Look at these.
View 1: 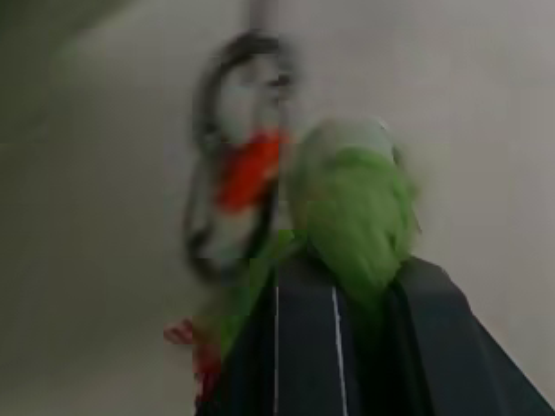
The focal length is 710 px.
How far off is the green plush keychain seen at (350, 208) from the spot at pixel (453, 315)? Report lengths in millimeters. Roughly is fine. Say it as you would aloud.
Eighteen millimetres.
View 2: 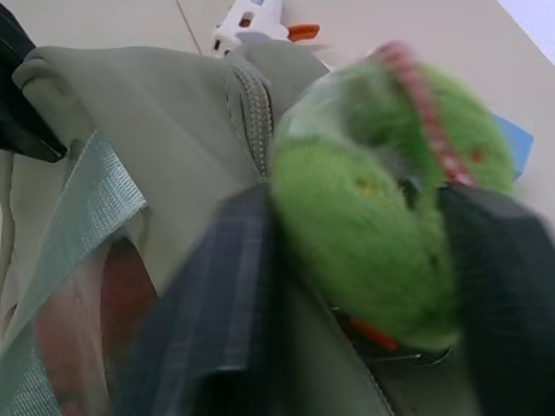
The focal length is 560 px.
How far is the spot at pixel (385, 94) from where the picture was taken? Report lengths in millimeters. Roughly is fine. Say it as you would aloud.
One hundred three millimetres.
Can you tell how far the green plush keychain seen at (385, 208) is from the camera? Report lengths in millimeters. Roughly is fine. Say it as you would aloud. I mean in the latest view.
Eighty-six millimetres.
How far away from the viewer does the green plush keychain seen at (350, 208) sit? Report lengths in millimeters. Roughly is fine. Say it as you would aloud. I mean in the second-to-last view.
Eighty-four millimetres.
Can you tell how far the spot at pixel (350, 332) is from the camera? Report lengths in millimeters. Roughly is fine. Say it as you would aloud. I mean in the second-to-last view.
Eighty millimetres.
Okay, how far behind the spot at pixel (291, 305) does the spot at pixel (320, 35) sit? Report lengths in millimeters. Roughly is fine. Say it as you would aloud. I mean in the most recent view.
Three hundred fifty-seven millimetres.
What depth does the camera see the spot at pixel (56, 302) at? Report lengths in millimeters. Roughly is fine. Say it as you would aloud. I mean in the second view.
One hundred forty-six millimetres.
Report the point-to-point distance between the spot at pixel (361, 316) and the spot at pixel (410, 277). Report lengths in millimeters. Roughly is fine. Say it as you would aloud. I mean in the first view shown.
Seven millimetres.
